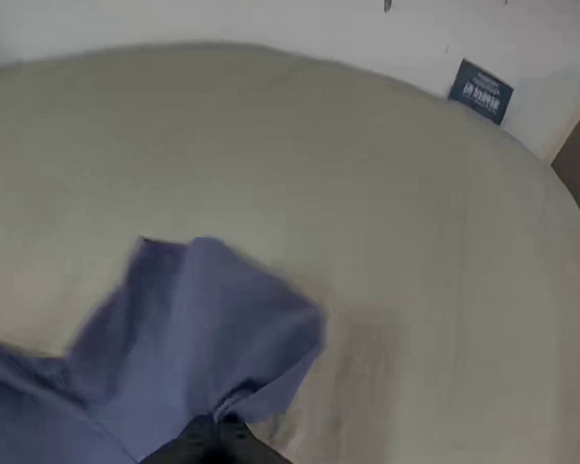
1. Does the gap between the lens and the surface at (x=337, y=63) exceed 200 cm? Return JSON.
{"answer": false}
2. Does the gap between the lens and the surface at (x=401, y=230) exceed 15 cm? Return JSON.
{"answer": true}
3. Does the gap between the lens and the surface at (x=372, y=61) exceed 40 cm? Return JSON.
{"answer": true}
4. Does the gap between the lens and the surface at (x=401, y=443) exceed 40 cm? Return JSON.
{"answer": false}
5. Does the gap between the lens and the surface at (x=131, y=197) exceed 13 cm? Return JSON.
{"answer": true}
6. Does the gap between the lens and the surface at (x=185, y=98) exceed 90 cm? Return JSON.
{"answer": false}
